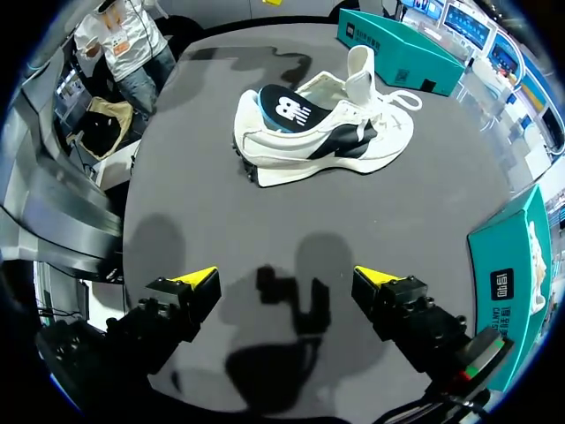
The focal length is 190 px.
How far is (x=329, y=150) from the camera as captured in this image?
0.219 m

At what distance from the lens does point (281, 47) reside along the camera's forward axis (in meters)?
0.448

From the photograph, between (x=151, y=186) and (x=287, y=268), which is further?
(x=151, y=186)

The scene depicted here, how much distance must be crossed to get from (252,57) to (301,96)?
0.379 meters

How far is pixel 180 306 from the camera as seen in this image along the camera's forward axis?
0.200ft

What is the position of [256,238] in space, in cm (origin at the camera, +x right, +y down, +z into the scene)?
(-3.9, 4.6, 23.8)

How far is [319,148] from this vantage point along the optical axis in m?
0.209

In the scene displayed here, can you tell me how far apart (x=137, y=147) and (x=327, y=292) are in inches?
34.09

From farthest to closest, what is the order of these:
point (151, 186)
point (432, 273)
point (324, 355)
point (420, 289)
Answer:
point (151, 186) → point (432, 273) → point (324, 355) → point (420, 289)

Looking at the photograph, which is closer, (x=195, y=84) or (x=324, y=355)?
(x=324, y=355)

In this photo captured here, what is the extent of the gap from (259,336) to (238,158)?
0.848 feet

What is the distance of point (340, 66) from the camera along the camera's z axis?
390 millimetres

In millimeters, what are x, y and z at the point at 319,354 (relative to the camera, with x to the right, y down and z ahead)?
(41, 192, 178)

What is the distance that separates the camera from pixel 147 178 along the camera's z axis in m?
0.279

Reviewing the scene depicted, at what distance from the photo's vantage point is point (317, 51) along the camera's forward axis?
0.429 m

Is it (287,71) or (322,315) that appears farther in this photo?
(287,71)

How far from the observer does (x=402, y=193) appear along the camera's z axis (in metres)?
0.255

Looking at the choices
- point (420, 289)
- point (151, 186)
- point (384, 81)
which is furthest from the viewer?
point (384, 81)

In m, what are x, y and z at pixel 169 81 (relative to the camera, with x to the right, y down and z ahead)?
(-0.370, -0.382, 0.409)

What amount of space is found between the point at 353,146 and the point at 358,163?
37 millimetres

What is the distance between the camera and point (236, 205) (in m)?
0.255

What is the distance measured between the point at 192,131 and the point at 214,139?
6.3 centimetres

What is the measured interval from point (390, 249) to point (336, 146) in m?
0.157
